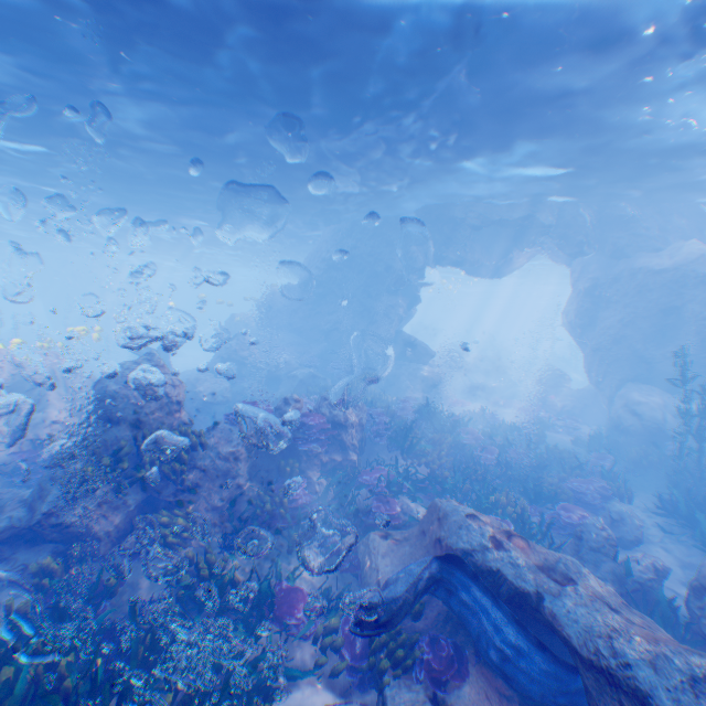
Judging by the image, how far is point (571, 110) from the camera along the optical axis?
1109 cm

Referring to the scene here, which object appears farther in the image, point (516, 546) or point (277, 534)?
point (277, 534)

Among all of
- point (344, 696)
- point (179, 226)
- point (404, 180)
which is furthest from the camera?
point (179, 226)

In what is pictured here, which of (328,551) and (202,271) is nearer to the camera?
(328,551)

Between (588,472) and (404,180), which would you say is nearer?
(588,472)

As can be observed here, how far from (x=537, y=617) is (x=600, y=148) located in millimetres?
15554

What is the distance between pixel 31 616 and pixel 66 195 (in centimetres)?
2363

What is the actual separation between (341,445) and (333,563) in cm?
360

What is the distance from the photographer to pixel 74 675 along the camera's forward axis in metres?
4.73

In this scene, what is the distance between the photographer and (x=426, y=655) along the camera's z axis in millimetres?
5746

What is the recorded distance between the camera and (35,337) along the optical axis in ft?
133

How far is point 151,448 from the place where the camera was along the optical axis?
848 centimetres

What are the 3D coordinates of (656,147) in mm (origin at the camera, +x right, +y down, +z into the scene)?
(11259, -7622, 13078)

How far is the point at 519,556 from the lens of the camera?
6.27 m

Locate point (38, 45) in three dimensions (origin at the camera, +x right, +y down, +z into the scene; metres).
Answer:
(-8.20, -8.00, 9.19)

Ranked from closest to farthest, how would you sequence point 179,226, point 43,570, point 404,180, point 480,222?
point 43,570 < point 404,180 < point 480,222 < point 179,226

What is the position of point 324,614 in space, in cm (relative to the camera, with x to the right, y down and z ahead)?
(-59, 548, 738)

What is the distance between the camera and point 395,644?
19.5 feet

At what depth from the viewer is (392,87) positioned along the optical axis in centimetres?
1031

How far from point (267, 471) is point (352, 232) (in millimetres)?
18275

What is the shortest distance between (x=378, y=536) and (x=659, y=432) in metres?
15.1

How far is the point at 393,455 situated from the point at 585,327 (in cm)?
1576

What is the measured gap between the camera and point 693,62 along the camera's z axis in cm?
894
